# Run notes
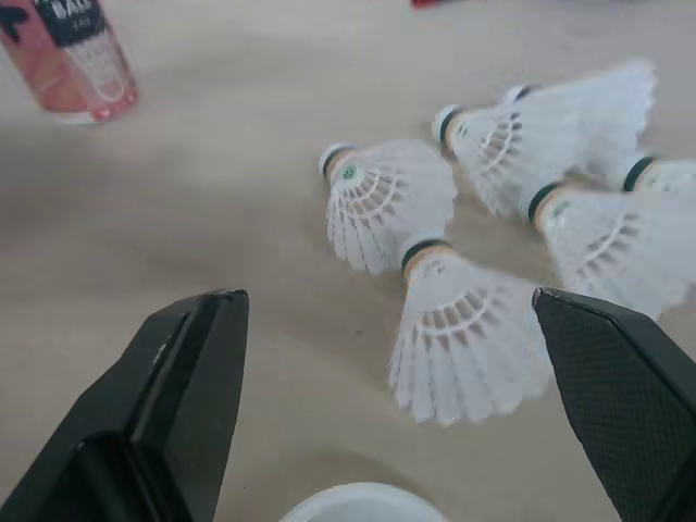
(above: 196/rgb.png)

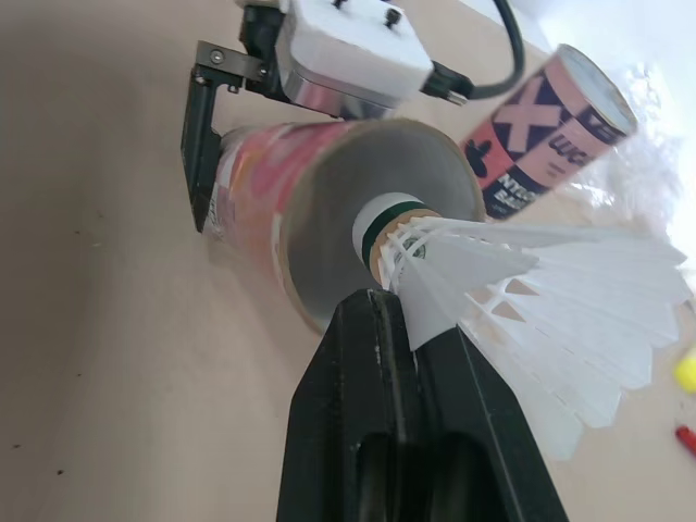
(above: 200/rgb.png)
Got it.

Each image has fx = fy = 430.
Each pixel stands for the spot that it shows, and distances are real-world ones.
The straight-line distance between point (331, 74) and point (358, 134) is 0.03 m.
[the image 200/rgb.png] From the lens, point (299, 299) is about 0.12 m away.
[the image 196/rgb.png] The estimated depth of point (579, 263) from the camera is 0.18 m.
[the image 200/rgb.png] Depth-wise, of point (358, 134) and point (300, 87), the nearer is point (358, 134).
